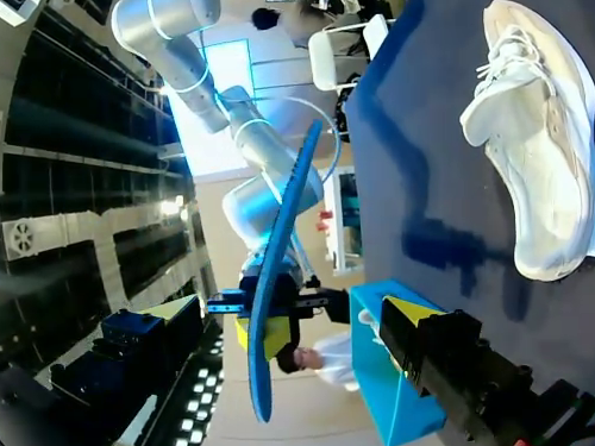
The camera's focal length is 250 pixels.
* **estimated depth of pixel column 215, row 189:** 2.3 meters
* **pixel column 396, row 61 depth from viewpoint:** 0.5 meters
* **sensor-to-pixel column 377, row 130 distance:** 0.7 meters
